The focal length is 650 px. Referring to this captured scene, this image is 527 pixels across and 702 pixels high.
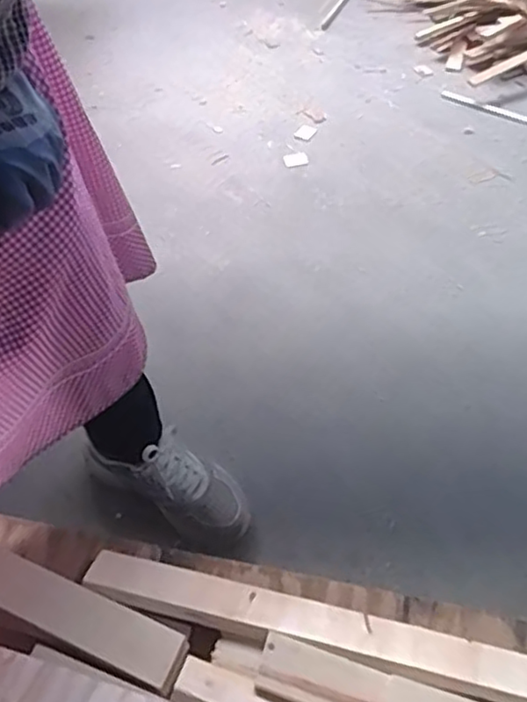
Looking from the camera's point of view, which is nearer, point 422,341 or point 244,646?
point 244,646

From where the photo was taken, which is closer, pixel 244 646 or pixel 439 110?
pixel 244 646

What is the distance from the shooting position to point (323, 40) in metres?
1.715

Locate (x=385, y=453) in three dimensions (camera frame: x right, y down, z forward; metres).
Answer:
(0.179, 0.149, 0.986)

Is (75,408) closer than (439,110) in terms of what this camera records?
Yes

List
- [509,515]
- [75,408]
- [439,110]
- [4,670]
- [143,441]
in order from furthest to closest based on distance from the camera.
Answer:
[439,110]
[509,515]
[143,441]
[75,408]
[4,670]

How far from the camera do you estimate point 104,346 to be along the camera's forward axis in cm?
69.1

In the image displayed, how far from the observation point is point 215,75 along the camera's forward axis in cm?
163.1

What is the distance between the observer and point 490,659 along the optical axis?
0.658 meters

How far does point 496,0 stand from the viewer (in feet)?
5.527

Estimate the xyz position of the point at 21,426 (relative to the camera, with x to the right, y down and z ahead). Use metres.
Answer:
(-0.257, 0.079, 0.689)

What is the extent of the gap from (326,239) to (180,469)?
1.983ft

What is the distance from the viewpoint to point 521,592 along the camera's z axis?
2.843ft

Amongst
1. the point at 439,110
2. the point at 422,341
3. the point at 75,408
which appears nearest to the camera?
the point at 75,408

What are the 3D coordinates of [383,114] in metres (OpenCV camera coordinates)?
(0.280, -0.554, 1.489)

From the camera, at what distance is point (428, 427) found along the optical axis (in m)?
1.015

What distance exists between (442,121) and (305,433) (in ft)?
2.989

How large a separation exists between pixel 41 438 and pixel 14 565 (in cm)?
13.4

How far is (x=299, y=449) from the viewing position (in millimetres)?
992

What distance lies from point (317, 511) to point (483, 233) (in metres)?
0.683

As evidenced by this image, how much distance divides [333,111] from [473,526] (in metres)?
1.003

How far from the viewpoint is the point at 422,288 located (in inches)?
46.60

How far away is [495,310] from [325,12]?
118.4 centimetres
